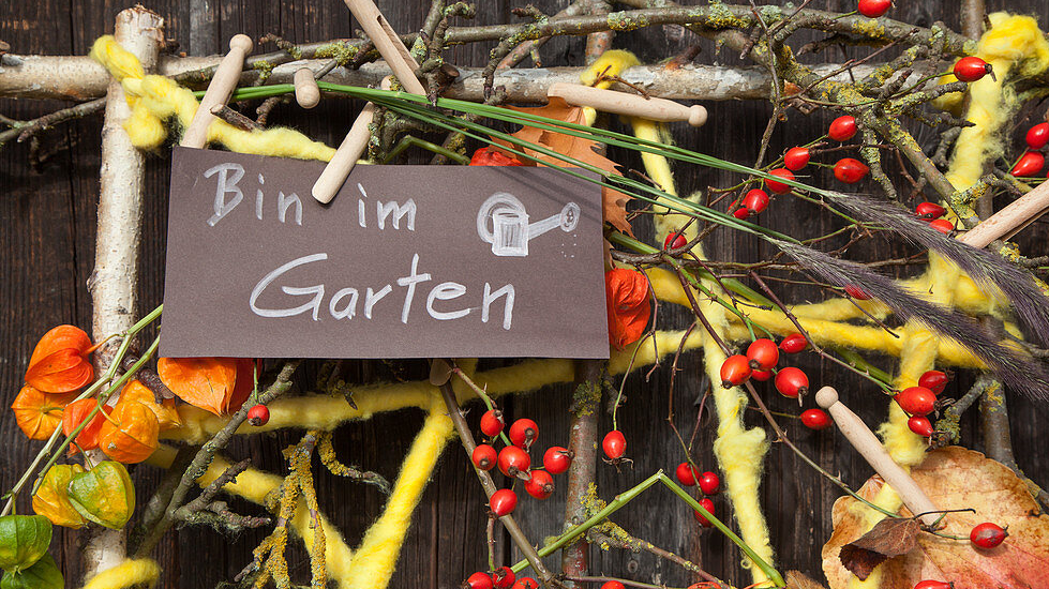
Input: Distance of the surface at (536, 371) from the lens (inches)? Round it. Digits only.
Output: 22
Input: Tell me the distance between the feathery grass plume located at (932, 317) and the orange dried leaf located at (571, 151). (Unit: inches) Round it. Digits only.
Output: 9
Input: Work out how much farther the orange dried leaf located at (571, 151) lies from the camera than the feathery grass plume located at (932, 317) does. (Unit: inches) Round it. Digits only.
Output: 3
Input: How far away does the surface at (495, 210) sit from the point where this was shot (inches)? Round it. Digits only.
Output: 19
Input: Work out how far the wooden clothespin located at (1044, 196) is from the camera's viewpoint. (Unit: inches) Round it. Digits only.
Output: 19
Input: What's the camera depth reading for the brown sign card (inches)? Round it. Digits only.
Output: 19
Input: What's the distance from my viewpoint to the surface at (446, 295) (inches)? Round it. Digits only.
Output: 19
